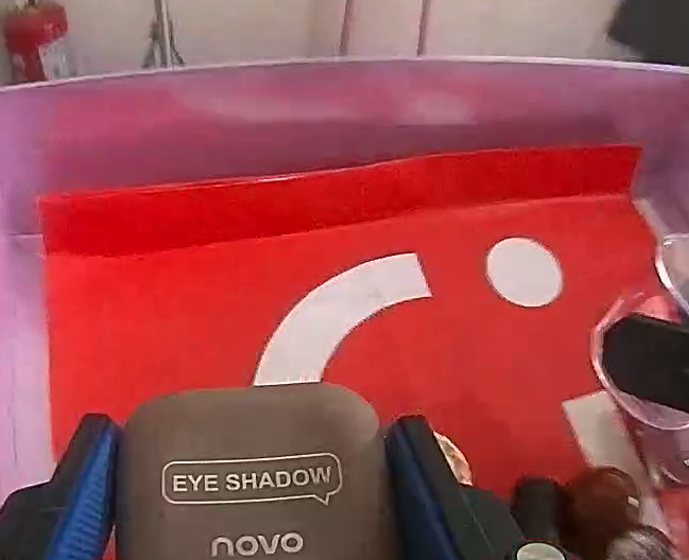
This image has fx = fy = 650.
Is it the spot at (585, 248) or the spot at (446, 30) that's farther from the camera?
spot at (446, 30)
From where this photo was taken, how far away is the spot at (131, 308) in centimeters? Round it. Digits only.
21
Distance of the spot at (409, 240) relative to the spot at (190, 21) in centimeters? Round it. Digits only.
115
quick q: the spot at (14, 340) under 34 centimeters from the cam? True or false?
true
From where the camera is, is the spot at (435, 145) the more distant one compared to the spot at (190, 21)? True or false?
false
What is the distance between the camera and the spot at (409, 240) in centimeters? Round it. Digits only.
25
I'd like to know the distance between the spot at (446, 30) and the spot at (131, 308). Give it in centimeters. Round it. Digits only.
135
